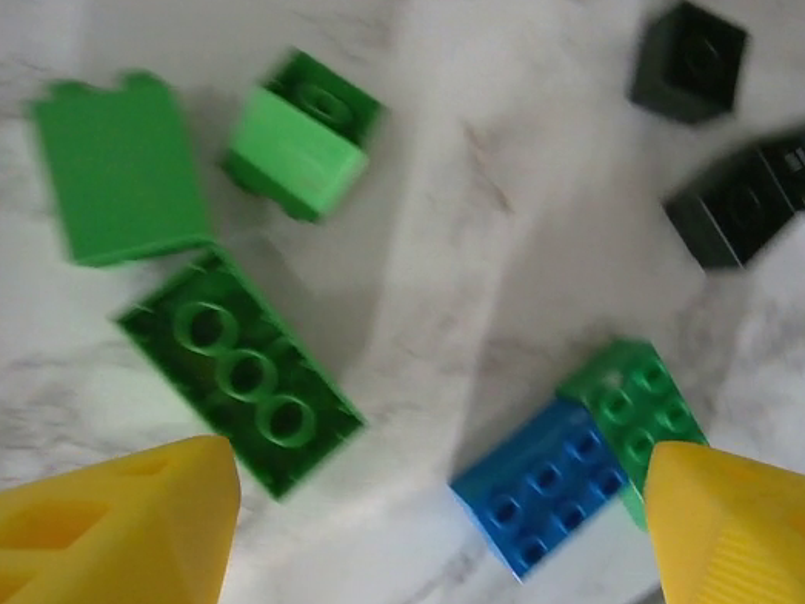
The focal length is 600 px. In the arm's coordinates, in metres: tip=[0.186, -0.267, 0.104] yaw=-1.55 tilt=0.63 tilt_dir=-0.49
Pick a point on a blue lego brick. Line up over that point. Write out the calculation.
Blue lego brick: pixel (536, 489)
Going straight down, the gripper lands at: (355, 395)
Offset right in the image ≈ 0.055 m
Offset up in the image ≈ -0.030 m
Image right, in the arm's axes = (cos(yaw), sin(yaw)) = (cos(-1.55), sin(-1.55)) = (0.021, -1.000)
Image up, in the arm's axes = (-sin(yaw), cos(yaw)) = (1.000, 0.021)
Move = offset right × image right + offset up × image up = 0.055 × (0.021, -1.000) + (-0.030) × (1.000, 0.021) = (-0.029, -0.056) m
New position = tip + move = (0.186, -0.267) + (-0.029, -0.056) = (0.157, -0.323) m
Distance to move = √((-0.029)² + (-0.056)²) = 0.063 m
Lined up to begin with (within 0.02 m)? 0.063 ≥ 0.02, so no
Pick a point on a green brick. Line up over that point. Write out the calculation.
Green brick: pixel (116, 150)
Going straight down, the gripper lands at: (355, 395)
Offset right in the image ≈ -0.058 m
Offset up in the image ≈ 0.061 m
Image right, in the arm's axes = (cos(yaw), sin(yaw)) = (cos(-1.55), sin(-1.55)) = (0.021, -1.000)
Image up, in the arm's axes = (-sin(yaw), cos(yaw)) = (1.000, 0.021)
Move = offset right × image right + offset up × image up = -0.058 × (0.021, -1.000) + 0.061 × (1.000, 0.021) = (0.060, 0.059) m
New position = tip + move = (0.186, -0.267) + (0.060, 0.059) = (0.246, -0.208) m
Distance to move = √(0.060² + 0.059²) = 0.084 m
Lined up to begin with (within 0.02 m)? 0.084 ≥ 0.02, so no
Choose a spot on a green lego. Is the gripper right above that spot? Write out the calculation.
Green lego: pixel (296, 154)
Going straight down, the gripper lands at: (355, 395)
Offset right in the image ≈ -0.017 m
Offset up in the image ≈ 0.064 m
Image right, in the arm's axes = (cos(yaw), sin(yaw)) = (cos(-1.55), sin(-1.55)) = (0.021, -1.000)
Image up, in the arm's axes = (-sin(yaw), cos(yaw)) = (1.000, 0.021)
Move = offset right × image right + offset up × image up = -0.017 × (0.021, -1.000) + 0.064 × (1.000, 0.021) = (0.064, 0.018) m
New position = tip + move = (0.186, -0.267) + (0.064, 0.018) = (0.250, -0.249) m
Distance to move = √(0.064² + 0.018²) = 0.066 m
Lined up (within 0.02 m)? 0.066 ≥ 0.02, so no
